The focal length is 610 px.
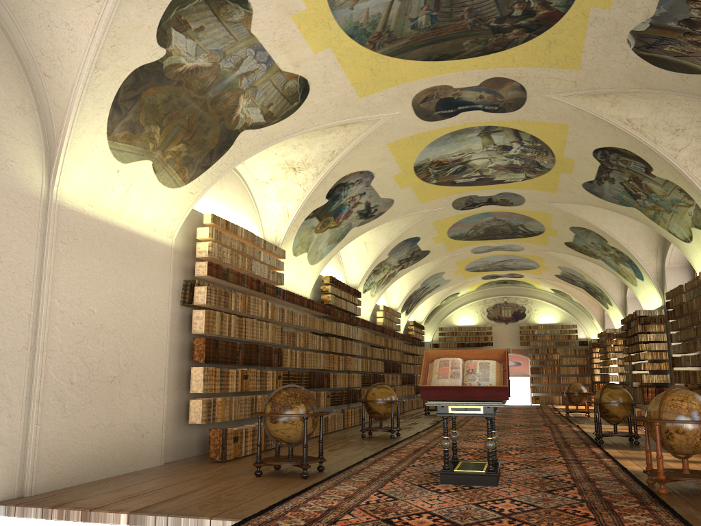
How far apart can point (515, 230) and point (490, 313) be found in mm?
15513

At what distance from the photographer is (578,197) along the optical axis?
1851 cm

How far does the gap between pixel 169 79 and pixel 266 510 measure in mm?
6481

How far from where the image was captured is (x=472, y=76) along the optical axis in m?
12.1

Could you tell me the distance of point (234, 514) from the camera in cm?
693

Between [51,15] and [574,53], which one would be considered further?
[574,53]

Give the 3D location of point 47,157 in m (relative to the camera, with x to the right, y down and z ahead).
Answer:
(-4.36, -1.69, 8.73)

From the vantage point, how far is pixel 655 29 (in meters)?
9.35

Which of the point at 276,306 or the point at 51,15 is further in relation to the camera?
the point at 276,306

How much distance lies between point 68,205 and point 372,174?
887cm

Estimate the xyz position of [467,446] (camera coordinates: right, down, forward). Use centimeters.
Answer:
(266, 388, 1377)

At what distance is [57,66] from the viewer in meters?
8.32

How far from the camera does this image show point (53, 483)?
8443 mm

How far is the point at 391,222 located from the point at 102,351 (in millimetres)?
13349

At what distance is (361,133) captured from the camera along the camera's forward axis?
1396cm

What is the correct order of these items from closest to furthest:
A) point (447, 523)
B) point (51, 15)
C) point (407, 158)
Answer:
point (447, 523)
point (51, 15)
point (407, 158)

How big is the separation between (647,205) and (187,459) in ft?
42.9

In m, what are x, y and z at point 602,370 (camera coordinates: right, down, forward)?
(12.58, 4.75, 30.34)

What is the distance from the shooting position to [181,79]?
9.56 meters

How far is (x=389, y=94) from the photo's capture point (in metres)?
12.6

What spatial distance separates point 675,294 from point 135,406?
1306cm

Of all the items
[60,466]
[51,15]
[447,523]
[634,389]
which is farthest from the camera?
[634,389]
